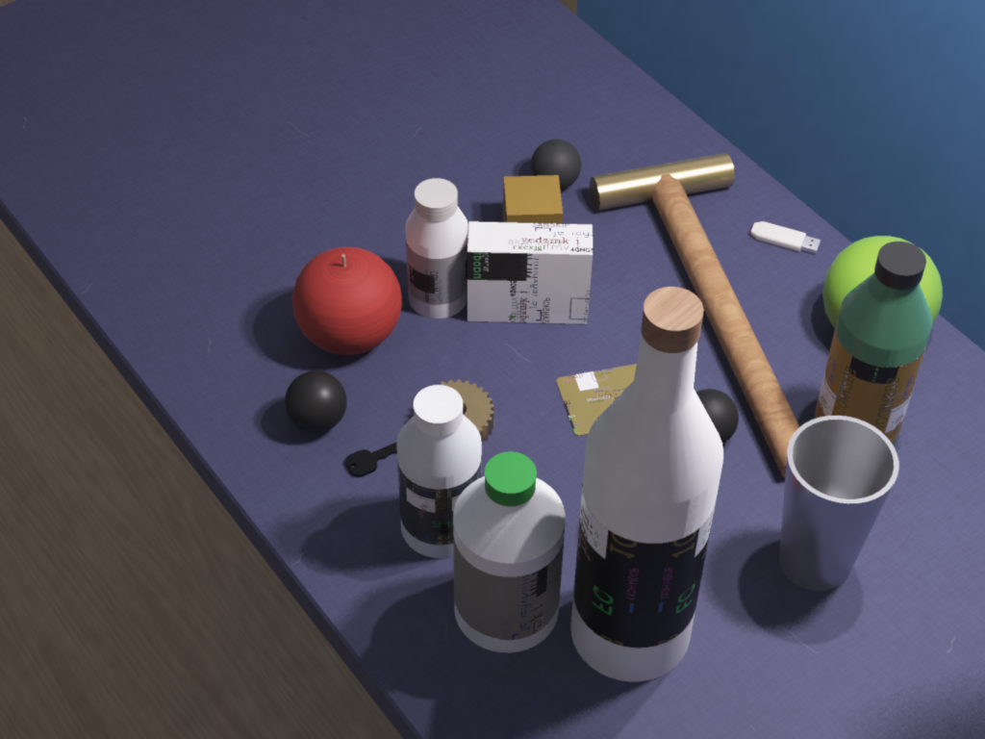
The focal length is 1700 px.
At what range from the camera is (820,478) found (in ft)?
3.587

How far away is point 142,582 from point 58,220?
0.911 m

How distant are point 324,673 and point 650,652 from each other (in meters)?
1.082

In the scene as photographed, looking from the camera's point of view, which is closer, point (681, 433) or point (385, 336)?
point (681, 433)

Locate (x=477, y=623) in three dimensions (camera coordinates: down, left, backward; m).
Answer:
(0.157, 0.009, -1.055)

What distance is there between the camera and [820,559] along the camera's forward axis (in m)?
1.071

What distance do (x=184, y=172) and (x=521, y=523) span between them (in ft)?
1.677

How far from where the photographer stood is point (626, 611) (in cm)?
100.0

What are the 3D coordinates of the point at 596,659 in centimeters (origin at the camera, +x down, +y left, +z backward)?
(17.9, -6.5, -105.4)

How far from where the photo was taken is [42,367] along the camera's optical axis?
7.767 ft

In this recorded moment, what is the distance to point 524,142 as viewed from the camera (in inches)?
54.39

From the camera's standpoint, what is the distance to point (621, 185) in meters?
1.315

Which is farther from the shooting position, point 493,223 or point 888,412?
point 493,223

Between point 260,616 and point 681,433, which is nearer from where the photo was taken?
point 681,433

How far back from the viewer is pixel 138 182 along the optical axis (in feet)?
4.418

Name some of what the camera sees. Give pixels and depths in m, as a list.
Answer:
- key (367, 460): 1.166 m

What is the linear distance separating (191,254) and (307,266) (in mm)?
134

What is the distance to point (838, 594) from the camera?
110.2cm
